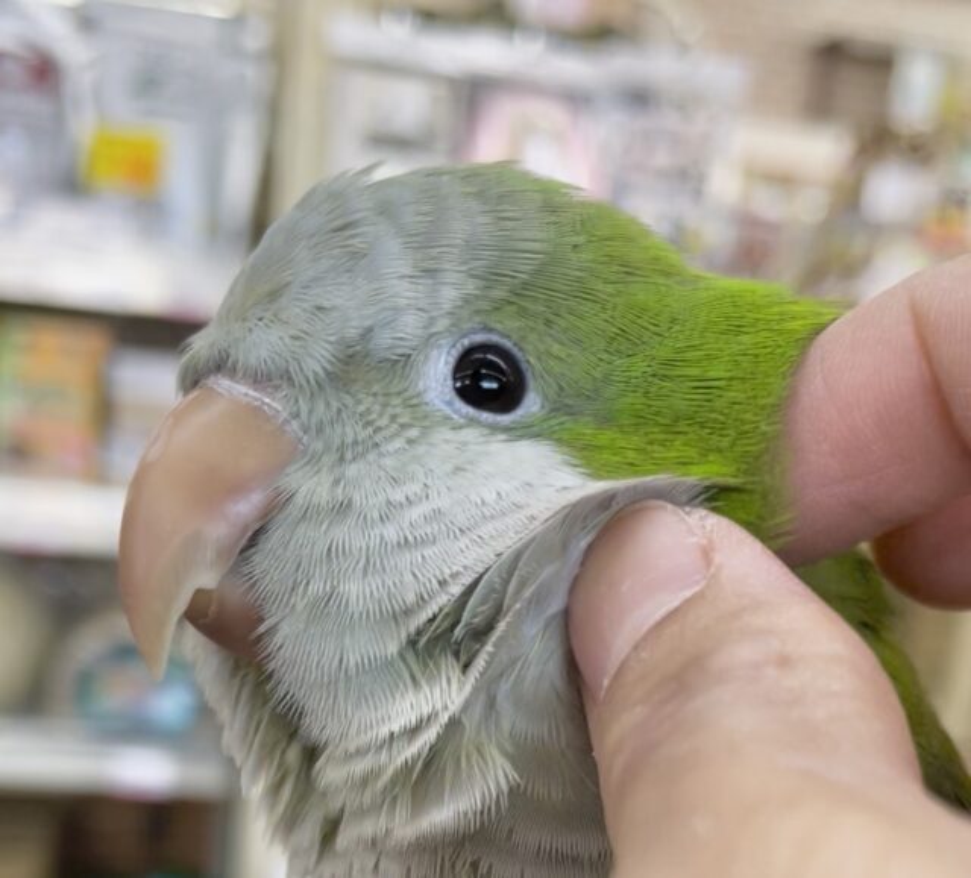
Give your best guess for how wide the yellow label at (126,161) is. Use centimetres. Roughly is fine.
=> 6 cm.
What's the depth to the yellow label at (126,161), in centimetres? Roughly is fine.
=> 121 cm.
